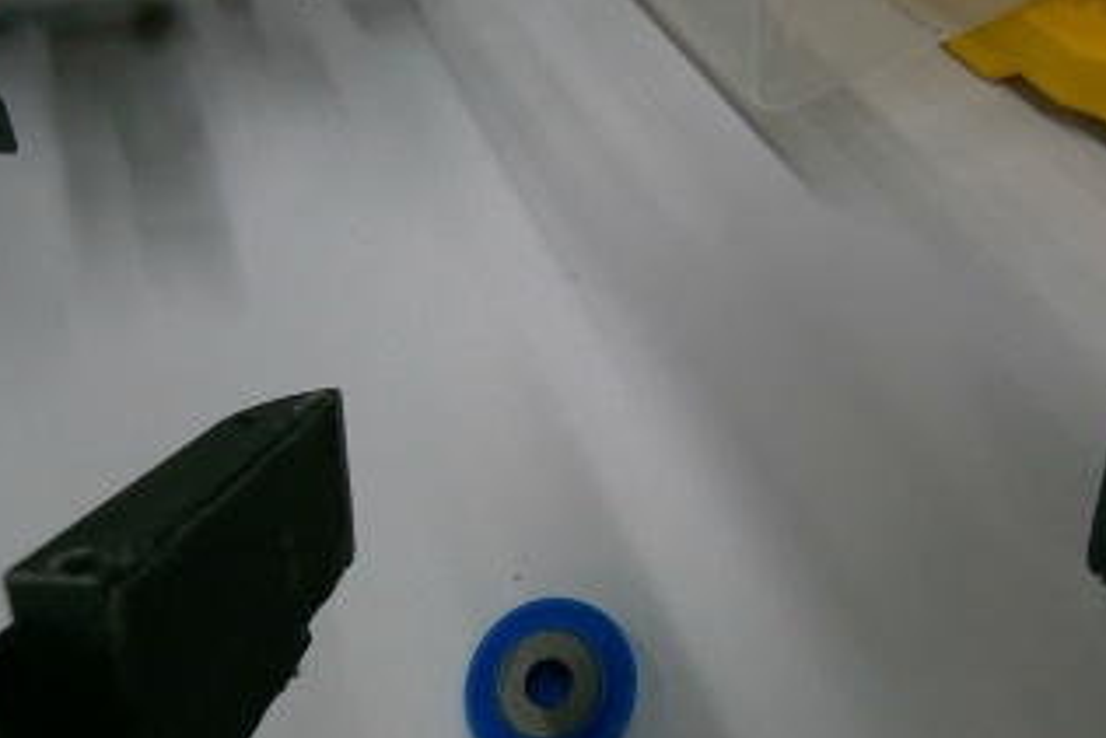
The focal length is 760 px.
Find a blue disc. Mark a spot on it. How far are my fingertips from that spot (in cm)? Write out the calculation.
Where the fingertips would meet: at (702, 400), depth ~ 11.2 cm
Blue disc: at (554, 631), depth ~ 13.2 cm
Ahead = object depth - fingertip depth = 13.2 - 11.2 = 2.0 cm
Right of the fingertips ~ -2.4 cm
Down from the fingertips ~ 4.1 cm
Total distance = sqrt(ahead**2 + right**2 + down**2) = sqrt(2.0**2 + (-2.4)**2 + 4.1**2) = 5.2 cm
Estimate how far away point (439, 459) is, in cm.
16.1
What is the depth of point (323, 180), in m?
0.214
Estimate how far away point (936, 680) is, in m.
0.128
